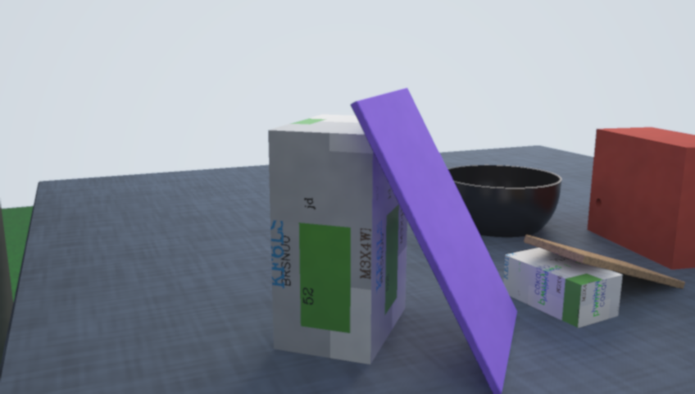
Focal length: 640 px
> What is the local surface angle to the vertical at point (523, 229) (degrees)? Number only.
34
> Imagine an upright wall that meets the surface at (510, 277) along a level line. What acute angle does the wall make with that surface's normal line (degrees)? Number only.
90
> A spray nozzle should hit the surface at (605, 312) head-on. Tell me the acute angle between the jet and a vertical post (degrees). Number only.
90
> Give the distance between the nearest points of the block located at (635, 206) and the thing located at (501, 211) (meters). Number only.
0.025
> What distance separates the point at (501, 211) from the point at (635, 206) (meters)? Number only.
0.101
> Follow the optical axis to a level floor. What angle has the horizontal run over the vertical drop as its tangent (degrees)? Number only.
77
